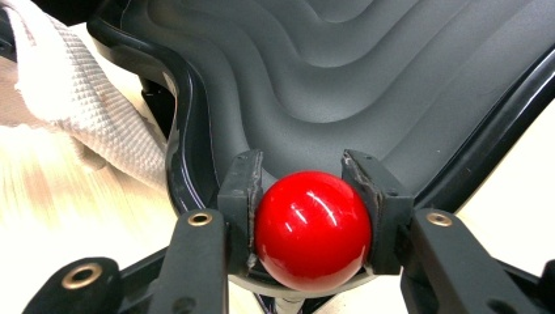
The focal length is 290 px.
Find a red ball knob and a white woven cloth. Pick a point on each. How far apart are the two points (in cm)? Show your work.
Red ball knob: pixel (313, 226), depth ~ 7.1 cm
White woven cloth: pixel (73, 101), depth ~ 14.1 cm
Gap in the image plane ~ 11.9 cm
Depth gap = 14.1 - 7.1 = 7.0 cm
Distance = sqrt(gap in the image plane**2 + depth gap**2) = sqrt(11.9**2 + 7.0**2) = 13.8 cm
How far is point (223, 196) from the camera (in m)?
0.072
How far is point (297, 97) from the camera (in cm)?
17.0
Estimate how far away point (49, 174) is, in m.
0.248
